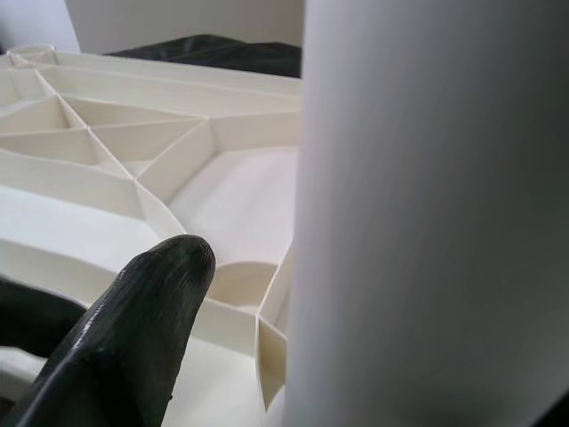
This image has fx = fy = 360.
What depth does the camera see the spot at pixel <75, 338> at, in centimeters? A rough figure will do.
It's about 6cm away.
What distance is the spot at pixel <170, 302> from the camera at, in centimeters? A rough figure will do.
That's 7cm.
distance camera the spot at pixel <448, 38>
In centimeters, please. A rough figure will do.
Maybe 5cm.
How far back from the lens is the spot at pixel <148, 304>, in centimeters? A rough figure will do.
Approximately 7cm.
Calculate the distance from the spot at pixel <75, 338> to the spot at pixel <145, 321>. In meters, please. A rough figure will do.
Looks like 0.01m.
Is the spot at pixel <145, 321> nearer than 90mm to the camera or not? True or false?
True.
